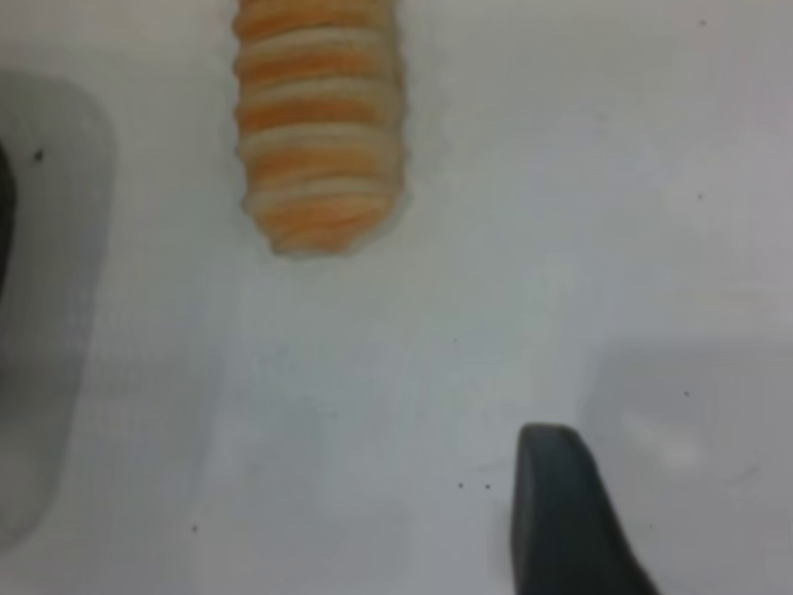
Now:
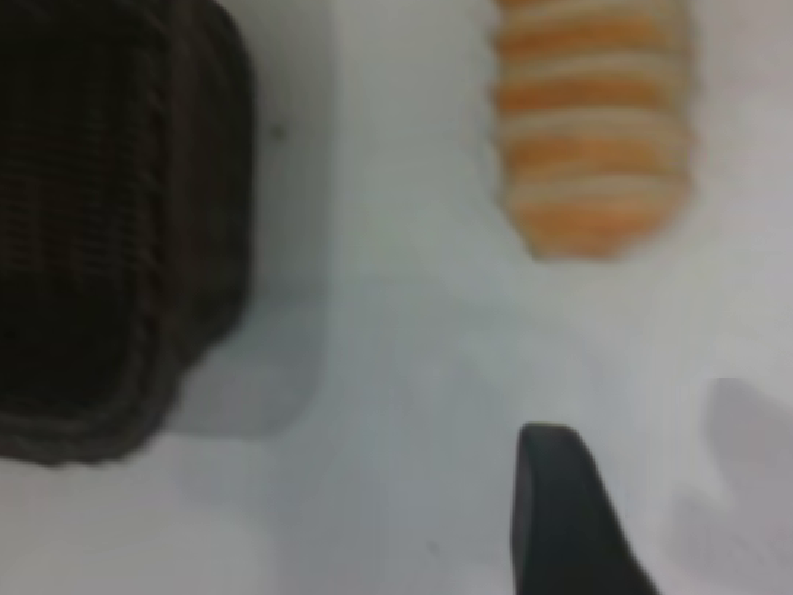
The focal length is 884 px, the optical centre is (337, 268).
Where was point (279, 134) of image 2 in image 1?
[40, 155]
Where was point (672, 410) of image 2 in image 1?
[399, 380]
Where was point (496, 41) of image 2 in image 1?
[237, 68]
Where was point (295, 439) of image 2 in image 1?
[64, 445]
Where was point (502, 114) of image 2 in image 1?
[243, 131]
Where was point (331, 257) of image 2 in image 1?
[96, 268]
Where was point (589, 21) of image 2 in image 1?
[312, 50]
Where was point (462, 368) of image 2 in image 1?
[222, 361]
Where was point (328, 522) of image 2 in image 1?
[100, 521]
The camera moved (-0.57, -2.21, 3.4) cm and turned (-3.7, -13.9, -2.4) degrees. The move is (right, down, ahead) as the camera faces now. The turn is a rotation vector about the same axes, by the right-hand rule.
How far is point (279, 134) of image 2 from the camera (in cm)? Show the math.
Same point in image 1: (40, 155)
Lens distortion: small
Corrected for the turn = (40, 155) rotated by (3.7, 13.9, 2.4) degrees = (269, 96)
Parallax in y = 96 - 134 = -38 px
Pixels from centre = 96 - 268 = -172 px
Depth = (focal length * move down - pixels from centre * move ahead) / parallax = (884 * (-2.21) - (-172) * 3.4) / (-38) = (-1953.64 - (-584.8)) / (-38) = -1368.84 / (-38) = 36.0 cm
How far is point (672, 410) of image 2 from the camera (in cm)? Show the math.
Same point in image 1: (399, 380)
Lens distortion: small
Corrected for the turn = (399, 380) rotated by (3.7, 13.9, 2.4) degrees = (618, 333)
Parallax in y = 333 - 410 = -77 px
Pixels from centre = 333 - 268 = 65 px
Depth = (focal length * move down - pixels from centre * move ahead) / parallax = (884 * (-2.21) - 65 * 3.4) / (-77) = (-1953.64 - 221) / (-77) = -2174.64 / (-77) = 28.2 cm
